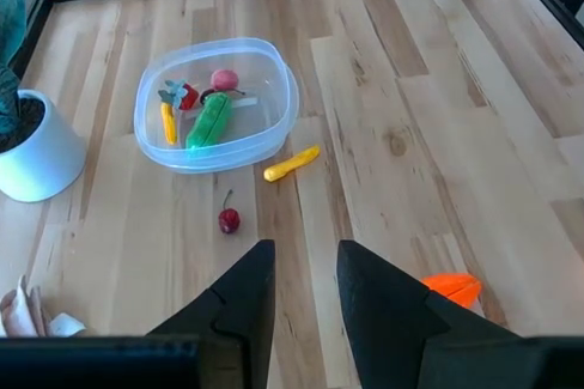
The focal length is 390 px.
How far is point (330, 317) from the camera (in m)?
0.321
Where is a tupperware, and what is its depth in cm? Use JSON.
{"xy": [266, 109], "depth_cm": 46.1}
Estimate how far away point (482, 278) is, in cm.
32.5
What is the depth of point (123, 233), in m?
0.387
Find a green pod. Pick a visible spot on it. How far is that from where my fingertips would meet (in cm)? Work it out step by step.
Where the fingertips would meet: at (314, 260), depth ≈ 11.0 cm
Green pod: at (210, 123), depth ≈ 42.5 cm
Forward = object depth − fingertip depth = 42.5 − 11.0 = 31.5 cm
Right of the fingertips ≈ -8.5 cm
Down from the fingertips ≈ -9.5 cm
Straight-line distance = √(forward² + right² + down²) = √(31.5² + (-8.5)² + (-9.5)²) = 34.0 cm
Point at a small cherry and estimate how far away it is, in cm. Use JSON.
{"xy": [229, 217], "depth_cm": 36.7}
